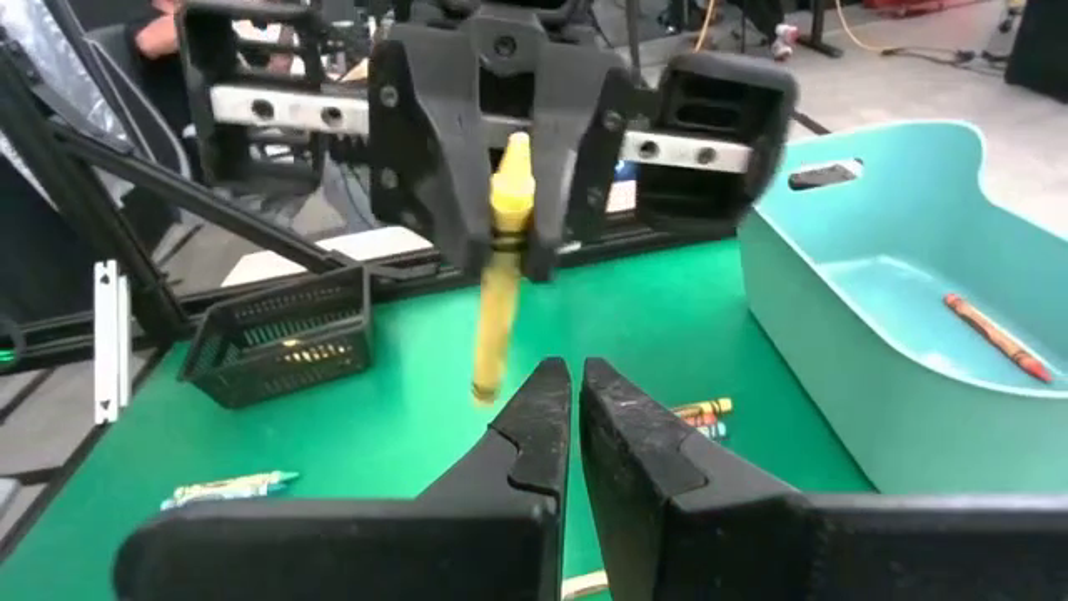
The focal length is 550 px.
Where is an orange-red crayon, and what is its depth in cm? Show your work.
Location: (1028, 364)
Edge pixels: (946, 294), (1050, 381)
Size in pixels = sqrt((1050 - 946)^2 + (381 - 294)^2) = 136 px
Physical size: about 8.9 cm
Depth = focal length * physical size / size in pixels = 550 * 8.9 / 136 = 36.0 cm
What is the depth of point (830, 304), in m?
0.275
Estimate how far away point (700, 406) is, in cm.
36.8
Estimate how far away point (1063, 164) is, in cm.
209.4
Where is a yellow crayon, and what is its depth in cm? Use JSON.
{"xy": [513, 177], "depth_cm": 10.9}
